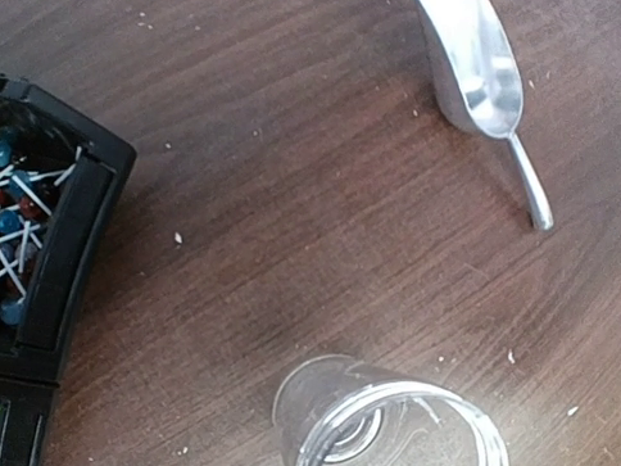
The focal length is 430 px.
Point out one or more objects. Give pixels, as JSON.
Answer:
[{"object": "clear jar", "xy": [322, 398]}]

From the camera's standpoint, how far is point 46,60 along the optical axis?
23.1 centimetres

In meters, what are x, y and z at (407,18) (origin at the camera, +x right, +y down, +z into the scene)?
(0.067, -0.151, 0.274)

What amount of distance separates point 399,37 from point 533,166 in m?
0.124

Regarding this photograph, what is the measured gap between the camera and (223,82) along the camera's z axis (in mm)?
244

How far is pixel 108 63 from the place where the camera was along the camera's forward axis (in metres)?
0.236

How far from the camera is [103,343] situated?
8.09 inches

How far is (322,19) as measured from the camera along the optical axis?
263mm

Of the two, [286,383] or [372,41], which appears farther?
[372,41]

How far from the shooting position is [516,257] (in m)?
0.251

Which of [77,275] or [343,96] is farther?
[343,96]

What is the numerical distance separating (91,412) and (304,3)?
0.282m

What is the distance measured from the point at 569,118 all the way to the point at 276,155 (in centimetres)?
22.2

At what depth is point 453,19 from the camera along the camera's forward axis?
211 millimetres

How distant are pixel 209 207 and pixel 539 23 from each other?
0.983 ft

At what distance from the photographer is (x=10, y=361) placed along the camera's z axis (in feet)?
0.491

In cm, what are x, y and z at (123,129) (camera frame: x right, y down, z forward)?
(-10.7, -6.2, 23.0)

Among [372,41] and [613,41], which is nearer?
[372,41]
